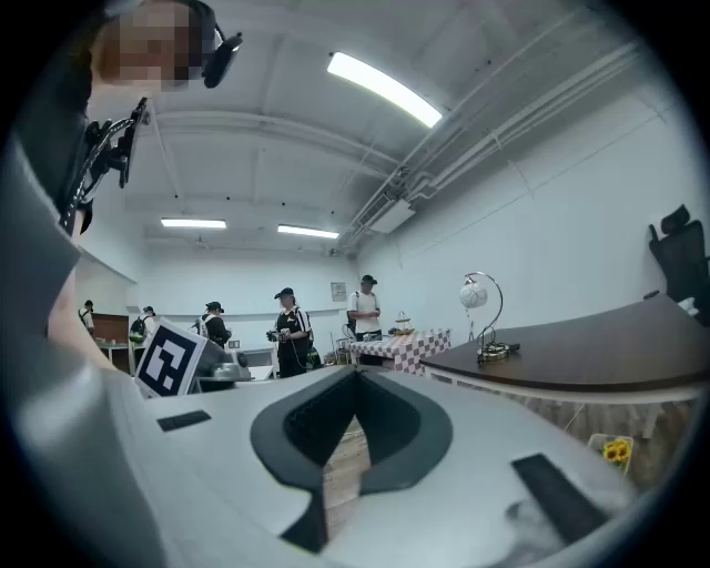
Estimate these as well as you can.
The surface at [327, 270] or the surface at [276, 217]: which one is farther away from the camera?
surface at [327, 270]
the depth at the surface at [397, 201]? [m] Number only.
2.65
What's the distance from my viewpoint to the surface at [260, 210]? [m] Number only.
2.93
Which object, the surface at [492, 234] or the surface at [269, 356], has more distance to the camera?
surface at [269, 356]
